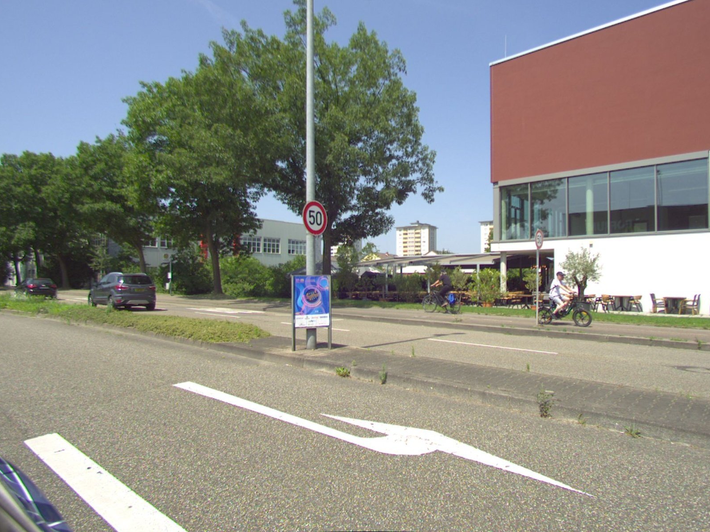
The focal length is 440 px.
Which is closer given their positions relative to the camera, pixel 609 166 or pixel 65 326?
pixel 65 326

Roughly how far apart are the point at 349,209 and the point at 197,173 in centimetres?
809

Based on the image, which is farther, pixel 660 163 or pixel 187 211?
pixel 187 211

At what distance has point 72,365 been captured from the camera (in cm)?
750

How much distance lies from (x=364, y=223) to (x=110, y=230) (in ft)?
91.6

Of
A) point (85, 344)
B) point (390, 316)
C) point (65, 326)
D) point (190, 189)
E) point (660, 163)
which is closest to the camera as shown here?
point (85, 344)

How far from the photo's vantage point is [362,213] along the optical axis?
24.3 metres

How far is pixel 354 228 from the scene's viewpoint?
24471mm

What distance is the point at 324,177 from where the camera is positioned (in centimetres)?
2313

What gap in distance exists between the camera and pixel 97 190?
37.0m

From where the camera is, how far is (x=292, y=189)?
2430 cm

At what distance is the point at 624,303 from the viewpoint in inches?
834

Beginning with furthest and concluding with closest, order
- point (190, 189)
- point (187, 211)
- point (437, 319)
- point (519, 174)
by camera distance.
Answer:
1. point (187, 211)
2. point (190, 189)
3. point (519, 174)
4. point (437, 319)

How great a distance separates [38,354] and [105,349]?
1.08 m

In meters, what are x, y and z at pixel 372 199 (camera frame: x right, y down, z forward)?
(0.97, -3.37, 23.14)

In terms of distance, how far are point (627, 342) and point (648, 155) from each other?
13.7 meters

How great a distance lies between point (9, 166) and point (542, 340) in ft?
207

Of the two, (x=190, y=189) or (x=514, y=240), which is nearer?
(x=514, y=240)

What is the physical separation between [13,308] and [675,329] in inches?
931

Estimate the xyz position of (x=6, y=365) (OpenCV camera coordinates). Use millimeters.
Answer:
(-5844, 1621, 7692)

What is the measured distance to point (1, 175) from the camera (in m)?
50.7

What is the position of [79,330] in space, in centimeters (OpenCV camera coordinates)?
(-742, 170, 1224)

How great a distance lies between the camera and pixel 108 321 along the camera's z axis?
12.4 meters
